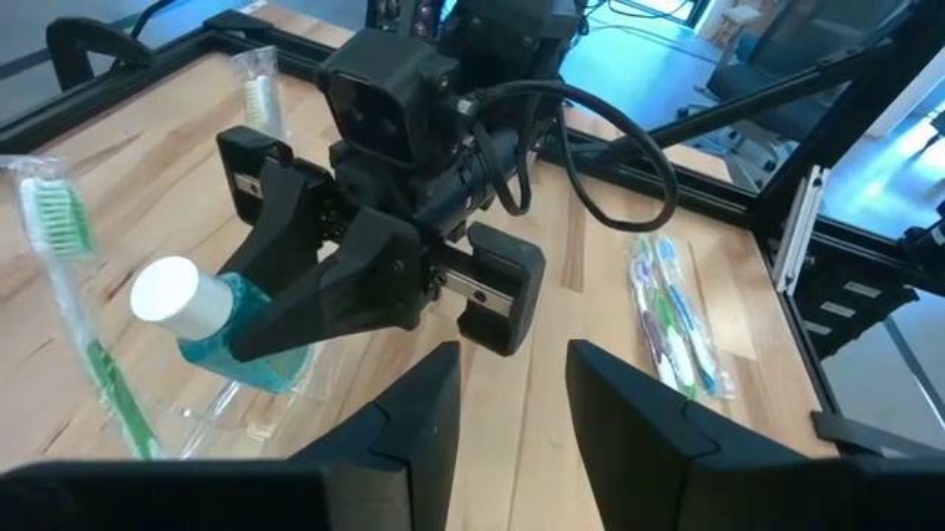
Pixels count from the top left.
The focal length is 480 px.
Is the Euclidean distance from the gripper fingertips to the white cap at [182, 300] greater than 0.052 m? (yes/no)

yes

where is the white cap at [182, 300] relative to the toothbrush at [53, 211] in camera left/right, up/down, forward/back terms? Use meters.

right: 0.052 m, down: 0.031 m and back: 0.009 m

